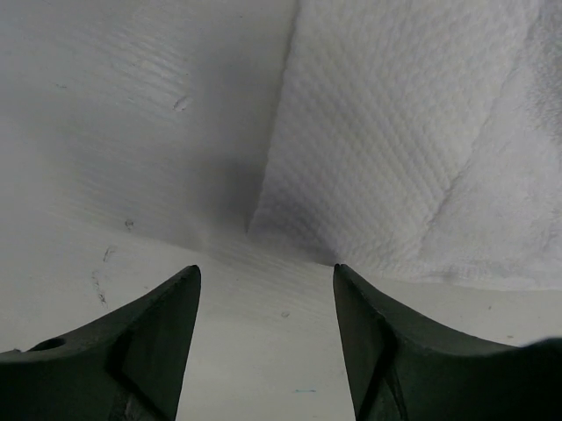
### If I'm looking through this camera, how far away is the spot at pixel <289, 331>?
I'd estimate 19.3 centimetres.

### What's the additional depth of the spot at pixel <232, 172> compared with the spot at pixel <373, 392>?
Estimated 4.9 centimetres.

### I want to know how far the spot at pixel <121, 47> is from the camera.
Somewhere near 11.2 centimetres.

### how far between the spot at pixel <448, 188> and the spot at pixel <289, 331>
Roughly 11.4 centimetres in a straight line.

### How far into the scene is the spot at pixel <82, 321>, counting from the camera?
Roughly 18.7 centimetres.

